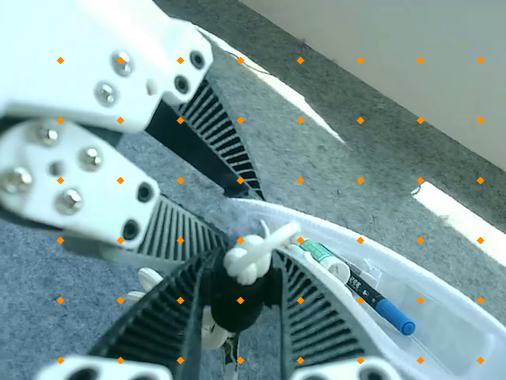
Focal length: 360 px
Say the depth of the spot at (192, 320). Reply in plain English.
Roughly 0.088 metres.
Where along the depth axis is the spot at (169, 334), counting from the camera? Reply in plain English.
Close to 0.083 metres.
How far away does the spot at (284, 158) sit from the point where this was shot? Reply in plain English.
0.402 metres.
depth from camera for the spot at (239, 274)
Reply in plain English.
Approximately 0.101 metres.
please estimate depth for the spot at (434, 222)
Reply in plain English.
Looks like 0.399 metres.
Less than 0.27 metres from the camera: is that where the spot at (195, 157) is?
Yes.
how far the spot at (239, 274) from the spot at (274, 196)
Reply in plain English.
Somewhere around 0.266 metres.
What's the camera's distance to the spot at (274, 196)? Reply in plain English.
Roughly 0.365 metres from the viewpoint.
